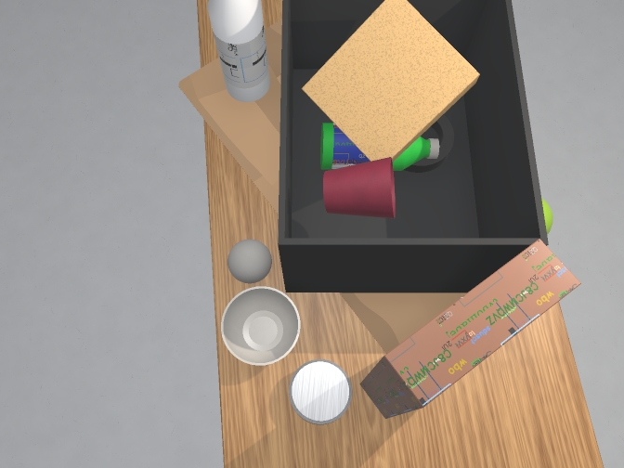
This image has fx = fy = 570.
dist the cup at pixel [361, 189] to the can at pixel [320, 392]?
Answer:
28.0 centimeters
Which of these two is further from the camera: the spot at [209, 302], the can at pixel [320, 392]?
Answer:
the spot at [209, 302]
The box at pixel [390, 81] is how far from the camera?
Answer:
72.7 centimeters
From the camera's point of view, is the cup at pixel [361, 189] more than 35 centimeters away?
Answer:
yes
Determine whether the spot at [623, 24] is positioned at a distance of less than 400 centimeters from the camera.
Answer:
yes
